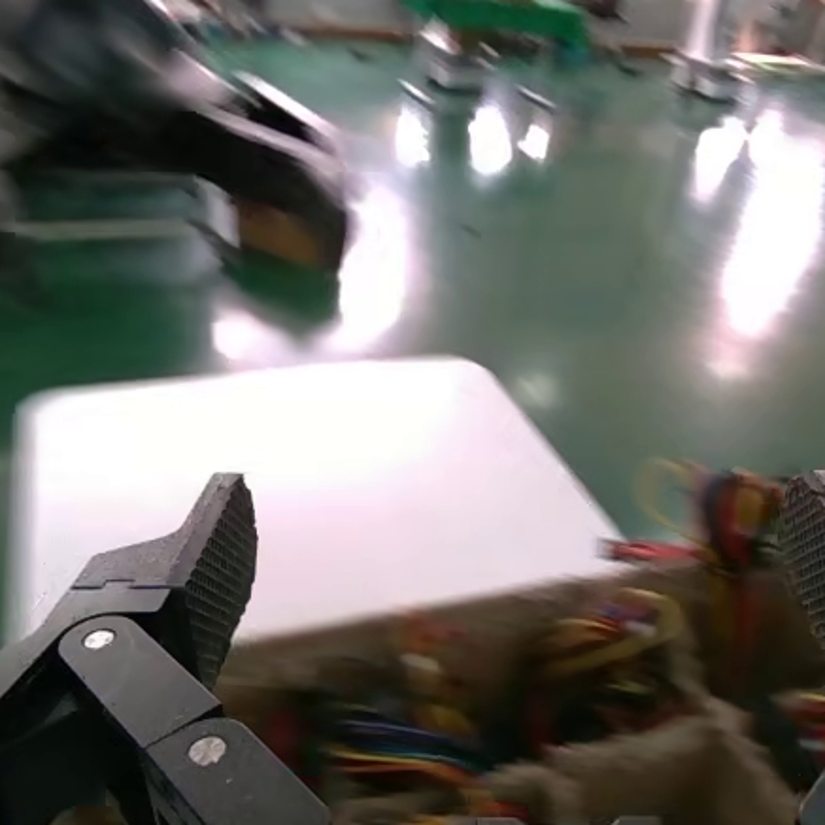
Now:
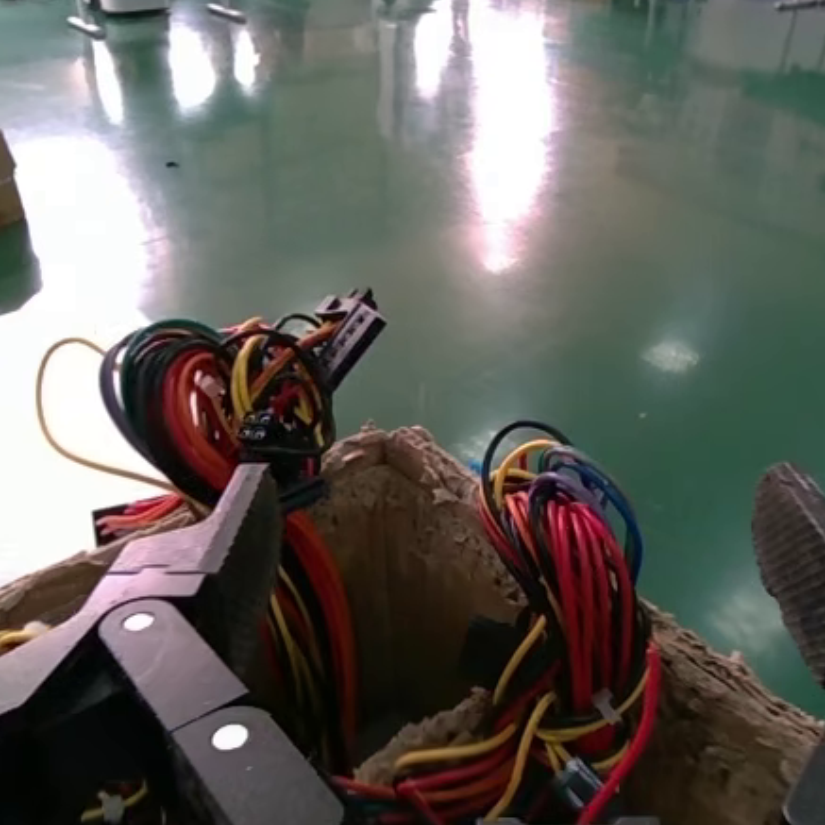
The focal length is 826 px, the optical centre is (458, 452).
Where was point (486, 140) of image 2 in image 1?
[741, 258]
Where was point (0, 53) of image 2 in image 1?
[342, 105]
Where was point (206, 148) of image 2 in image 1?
[493, 217]
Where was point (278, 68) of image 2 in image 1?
[567, 156]
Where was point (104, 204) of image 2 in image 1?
[405, 252]
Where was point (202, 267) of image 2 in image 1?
[472, 321]
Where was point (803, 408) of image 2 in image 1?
out of view
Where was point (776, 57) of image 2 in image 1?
out of view
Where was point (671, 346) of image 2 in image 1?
out of view
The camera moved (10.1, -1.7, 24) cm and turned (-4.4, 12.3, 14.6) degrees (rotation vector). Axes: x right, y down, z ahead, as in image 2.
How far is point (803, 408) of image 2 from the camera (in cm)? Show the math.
Match in image 1: out of view, so can't triangulate
Estimated depth ≈ 205.7 cm
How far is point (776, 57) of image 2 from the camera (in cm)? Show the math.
Match in image 1: out of view, so can't triangulate
Estimated depth ≈ 486.7 cm
